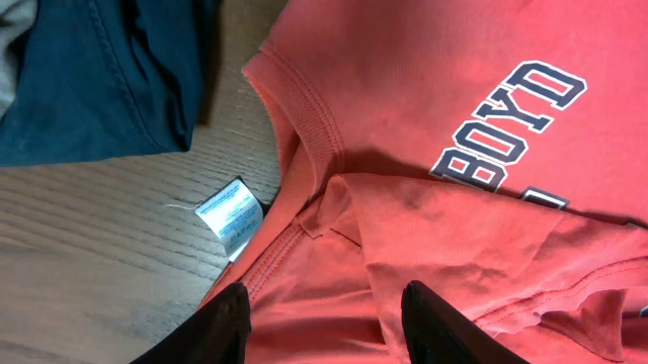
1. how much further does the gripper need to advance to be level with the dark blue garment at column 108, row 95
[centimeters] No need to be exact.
I'd say 7 cm.
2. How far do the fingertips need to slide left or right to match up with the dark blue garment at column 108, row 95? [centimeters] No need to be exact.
That's 9 cm to the left.
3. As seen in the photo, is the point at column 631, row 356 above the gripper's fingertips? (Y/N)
N.
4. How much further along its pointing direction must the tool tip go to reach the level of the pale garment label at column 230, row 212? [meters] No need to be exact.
0.09 m in the pointing direction.
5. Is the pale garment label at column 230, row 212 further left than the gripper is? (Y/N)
Y
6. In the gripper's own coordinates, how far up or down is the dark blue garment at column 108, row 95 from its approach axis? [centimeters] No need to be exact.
The up/down move of the end effector in its own frame that lines it up with the dark blue garment at column 108, row 95 is 4 cm up.
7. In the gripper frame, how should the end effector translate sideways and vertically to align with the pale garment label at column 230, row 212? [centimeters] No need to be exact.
It's 6 cm to the left and 3 cm down in the gripper's frame.
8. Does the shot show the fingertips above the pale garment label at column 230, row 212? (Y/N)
N.
